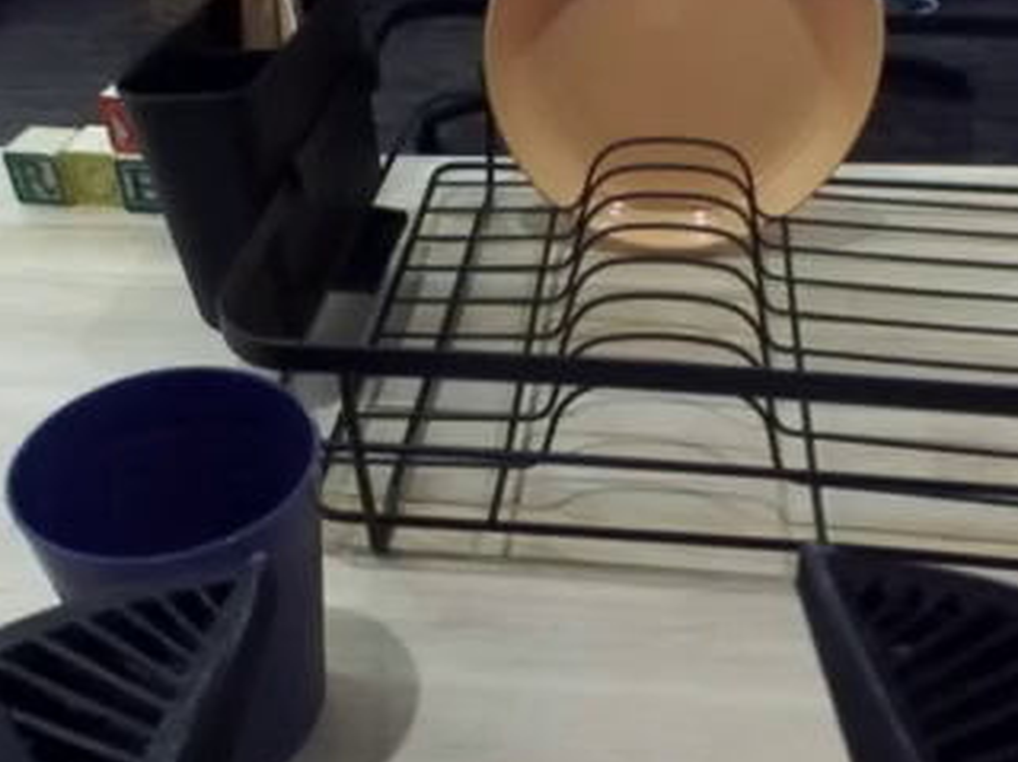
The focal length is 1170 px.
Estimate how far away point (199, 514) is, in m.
0.339
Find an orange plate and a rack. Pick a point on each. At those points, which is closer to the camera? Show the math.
Orange plate: pixel (681, 17), depth ≈ 52.6 cm
Rack: pixel (751, 428), depth ≈ 45.8 cm
Compare the depths: 45.8 < 52.6
Closer: rack
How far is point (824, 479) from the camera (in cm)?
41.0
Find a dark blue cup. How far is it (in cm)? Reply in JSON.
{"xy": [164, 470], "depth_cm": 32.6}
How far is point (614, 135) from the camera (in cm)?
55.0
